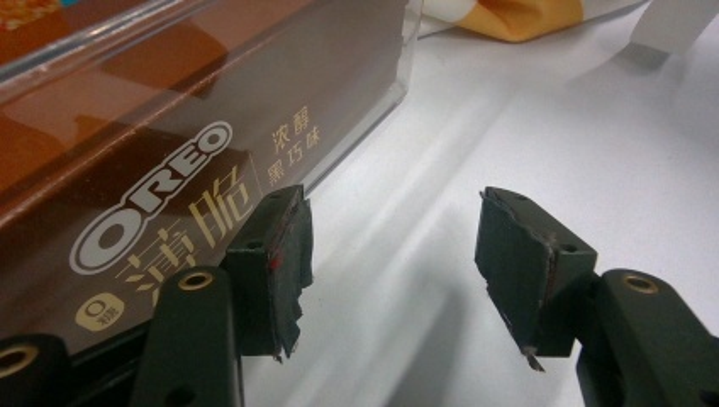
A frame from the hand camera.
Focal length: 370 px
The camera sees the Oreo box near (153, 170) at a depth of 7cm.
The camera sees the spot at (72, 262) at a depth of 7cm.
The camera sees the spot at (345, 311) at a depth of 11cm.
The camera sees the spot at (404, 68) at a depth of 15cm.
